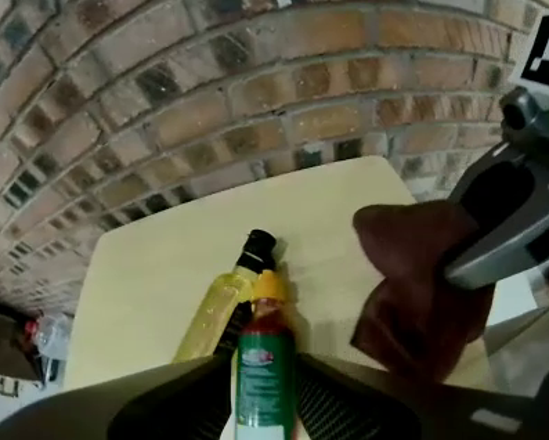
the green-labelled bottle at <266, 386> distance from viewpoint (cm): 13.4
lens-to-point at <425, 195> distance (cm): 44.2
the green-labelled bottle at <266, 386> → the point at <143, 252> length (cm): 30.8
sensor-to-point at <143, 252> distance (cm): 32.6
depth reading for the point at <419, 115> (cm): 29.2
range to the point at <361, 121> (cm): 30.1
